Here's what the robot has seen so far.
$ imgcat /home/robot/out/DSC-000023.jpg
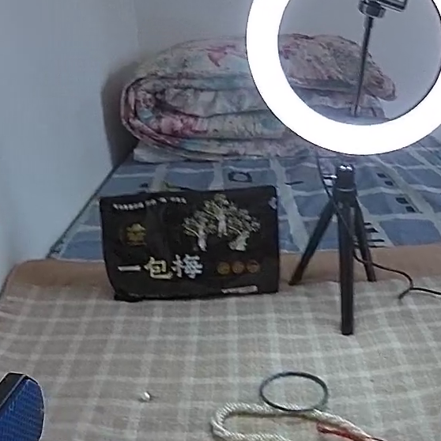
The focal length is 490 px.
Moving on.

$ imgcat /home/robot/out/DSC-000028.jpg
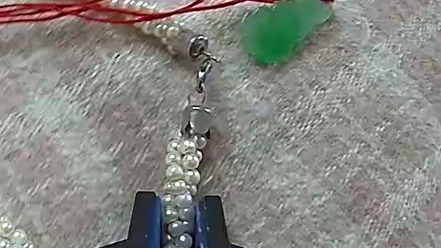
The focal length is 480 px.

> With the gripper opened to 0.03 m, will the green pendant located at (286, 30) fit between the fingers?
yes
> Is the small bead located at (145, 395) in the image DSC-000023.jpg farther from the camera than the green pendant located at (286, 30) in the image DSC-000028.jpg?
yes
